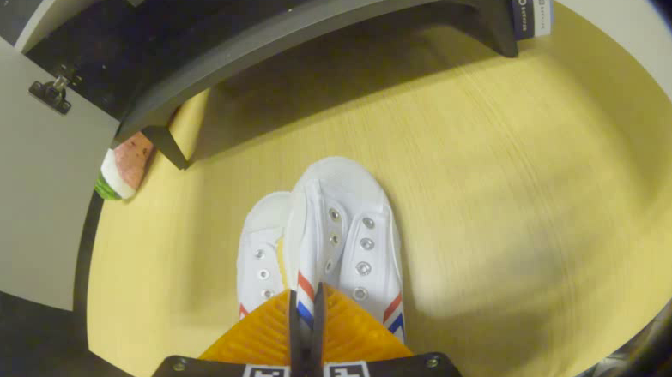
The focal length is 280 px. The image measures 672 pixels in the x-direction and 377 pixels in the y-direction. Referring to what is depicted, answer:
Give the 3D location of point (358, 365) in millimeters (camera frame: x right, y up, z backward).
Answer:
(9, -64, -72)

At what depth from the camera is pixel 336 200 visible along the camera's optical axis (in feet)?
0.59

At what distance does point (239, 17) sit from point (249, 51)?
14.4 cm

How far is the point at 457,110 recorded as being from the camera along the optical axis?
24.9cm

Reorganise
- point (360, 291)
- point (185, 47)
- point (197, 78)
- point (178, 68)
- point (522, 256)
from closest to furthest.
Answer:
1. point (360, 291)
2. point (522, 256)
3. point (197, 78)
4. point (178, 68)
5. point (185, 47)

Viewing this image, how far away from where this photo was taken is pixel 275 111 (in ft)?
1.10

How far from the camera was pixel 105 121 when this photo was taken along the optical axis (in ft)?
0.72

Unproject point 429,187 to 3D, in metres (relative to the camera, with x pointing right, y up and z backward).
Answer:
(0.080, 0.001, -0.226)

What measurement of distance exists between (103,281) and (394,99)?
0.54 metres

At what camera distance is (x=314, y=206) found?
0.542ft

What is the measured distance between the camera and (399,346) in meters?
0.09

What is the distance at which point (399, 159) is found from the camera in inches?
9.72

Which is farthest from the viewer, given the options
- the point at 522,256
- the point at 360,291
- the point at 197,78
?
the point at 197,78

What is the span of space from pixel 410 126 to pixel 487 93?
3.89 inches

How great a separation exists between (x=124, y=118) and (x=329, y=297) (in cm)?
31.8

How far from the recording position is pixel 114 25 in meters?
0.25

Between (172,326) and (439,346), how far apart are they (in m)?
0.28

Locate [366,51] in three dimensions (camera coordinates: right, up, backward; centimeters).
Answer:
(4.8, 21.1, -33.5)

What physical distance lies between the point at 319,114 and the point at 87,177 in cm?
26.6

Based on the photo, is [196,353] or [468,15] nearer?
[196,353]

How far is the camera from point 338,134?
284 millimetres

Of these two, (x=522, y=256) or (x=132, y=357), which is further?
(x=132, y=357)

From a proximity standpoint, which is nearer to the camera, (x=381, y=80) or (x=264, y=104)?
(x=381, y=80)
